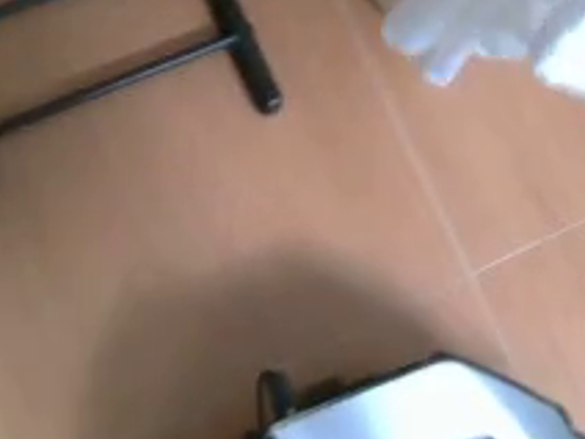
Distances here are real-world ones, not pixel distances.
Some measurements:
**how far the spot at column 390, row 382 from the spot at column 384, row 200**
382 millimetres.

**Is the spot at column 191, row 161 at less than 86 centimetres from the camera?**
No.

